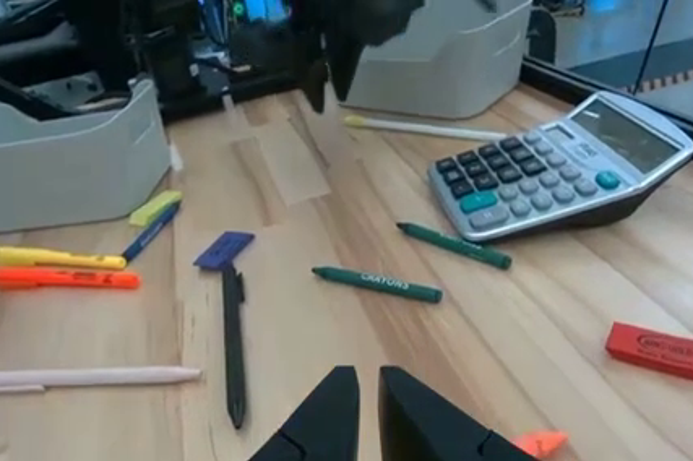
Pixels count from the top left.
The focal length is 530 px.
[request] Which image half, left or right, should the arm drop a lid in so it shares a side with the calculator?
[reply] right
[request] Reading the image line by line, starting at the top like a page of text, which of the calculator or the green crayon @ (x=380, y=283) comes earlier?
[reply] the calculator
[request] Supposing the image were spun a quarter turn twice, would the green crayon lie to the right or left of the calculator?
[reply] right
